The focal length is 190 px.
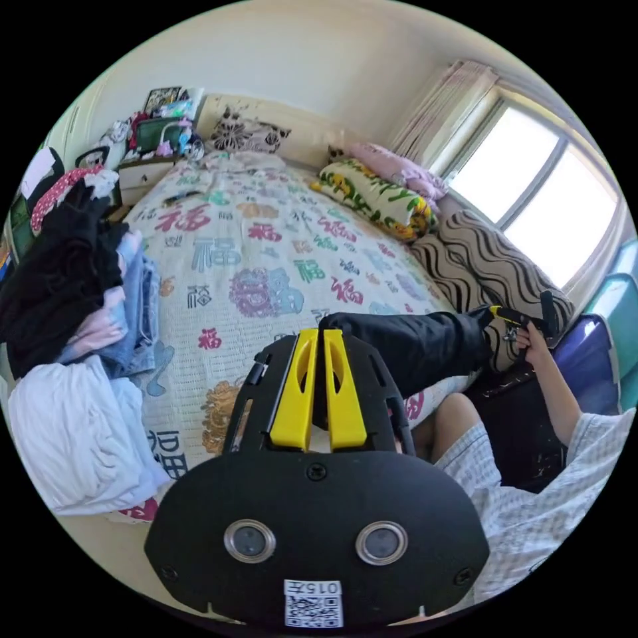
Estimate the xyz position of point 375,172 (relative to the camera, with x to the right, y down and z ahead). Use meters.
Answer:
(0.489, -1.434, 1.350)

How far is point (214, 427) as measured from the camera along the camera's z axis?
0.311 meters

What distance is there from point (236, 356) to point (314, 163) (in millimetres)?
2629

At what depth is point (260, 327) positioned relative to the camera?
0.493 m

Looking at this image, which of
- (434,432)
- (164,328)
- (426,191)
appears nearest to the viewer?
(164,328)

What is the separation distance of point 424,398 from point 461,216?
1539mm

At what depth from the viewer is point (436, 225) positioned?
4.701ft

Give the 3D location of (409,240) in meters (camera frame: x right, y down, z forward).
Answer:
(0.788, -0.778, 1.498)

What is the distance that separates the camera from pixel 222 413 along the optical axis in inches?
13.22

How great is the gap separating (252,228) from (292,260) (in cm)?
25.8

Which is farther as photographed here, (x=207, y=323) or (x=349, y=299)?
(x=349, y=299)

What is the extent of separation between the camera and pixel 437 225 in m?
1.438

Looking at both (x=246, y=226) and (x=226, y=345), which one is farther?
(x=246, y=226)

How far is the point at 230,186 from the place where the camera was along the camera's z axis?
3.057 ft

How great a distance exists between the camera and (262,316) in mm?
513

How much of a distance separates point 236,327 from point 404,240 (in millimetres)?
1617

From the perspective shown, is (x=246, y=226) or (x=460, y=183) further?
(x=460, y=183)

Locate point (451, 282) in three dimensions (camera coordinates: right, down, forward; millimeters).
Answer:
(990, -338, 1212)

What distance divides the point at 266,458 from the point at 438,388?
0.808 metres

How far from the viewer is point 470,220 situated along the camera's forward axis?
3.557ft

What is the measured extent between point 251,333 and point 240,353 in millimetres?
65

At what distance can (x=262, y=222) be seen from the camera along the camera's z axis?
786 mm

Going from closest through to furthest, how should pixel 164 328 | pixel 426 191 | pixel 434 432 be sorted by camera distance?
pixel 164 328, pixel 434 432, pixel 426 191
